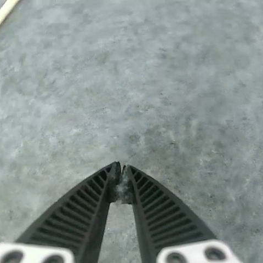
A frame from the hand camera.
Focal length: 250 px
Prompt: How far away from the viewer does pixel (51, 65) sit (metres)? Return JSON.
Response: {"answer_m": 0.178}

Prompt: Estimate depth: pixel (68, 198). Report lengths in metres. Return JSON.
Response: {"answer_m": 0.103}

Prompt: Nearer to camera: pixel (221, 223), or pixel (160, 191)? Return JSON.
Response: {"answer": "pixel (160, 191)"}

